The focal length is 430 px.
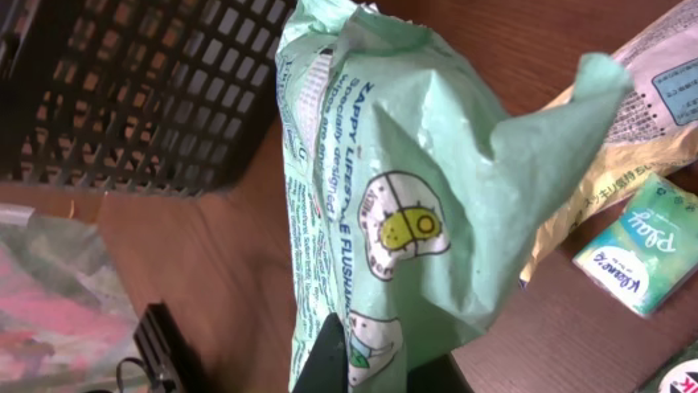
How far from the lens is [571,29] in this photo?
32.3cm

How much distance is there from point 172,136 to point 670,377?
0.478m

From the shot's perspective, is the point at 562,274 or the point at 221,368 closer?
the point at 562,274

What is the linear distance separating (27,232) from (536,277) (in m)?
0.916

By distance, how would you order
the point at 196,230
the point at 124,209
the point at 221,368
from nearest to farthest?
the point at 221,368
the point at 196,230
the point at 124,209

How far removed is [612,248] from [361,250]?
247 mm

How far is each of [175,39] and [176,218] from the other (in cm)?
32.5

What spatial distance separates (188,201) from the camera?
0.658 metres

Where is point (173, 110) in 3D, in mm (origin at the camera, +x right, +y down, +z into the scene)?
(-186, -92, 462)

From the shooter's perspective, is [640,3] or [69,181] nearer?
[640,3]

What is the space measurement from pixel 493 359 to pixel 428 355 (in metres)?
0.285

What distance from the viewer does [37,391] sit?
100.1 centimetres

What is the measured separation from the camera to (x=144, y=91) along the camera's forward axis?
432 mm

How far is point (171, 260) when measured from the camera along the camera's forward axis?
25.83 inches

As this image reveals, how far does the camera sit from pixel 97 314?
99.3 cm

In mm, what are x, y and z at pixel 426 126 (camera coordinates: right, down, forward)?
(11, -10, 63)

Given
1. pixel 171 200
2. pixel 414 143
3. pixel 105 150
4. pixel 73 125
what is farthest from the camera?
pixel 171 200

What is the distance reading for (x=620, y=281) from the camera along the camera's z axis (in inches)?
9.84

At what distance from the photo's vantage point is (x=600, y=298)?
28.2cm

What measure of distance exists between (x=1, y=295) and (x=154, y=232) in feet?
1.362

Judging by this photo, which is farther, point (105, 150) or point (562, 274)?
point (105, 150)

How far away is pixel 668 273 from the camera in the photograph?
235 millimetres

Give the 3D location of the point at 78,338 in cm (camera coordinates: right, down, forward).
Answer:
(-61.2, 32.0, 99.5)
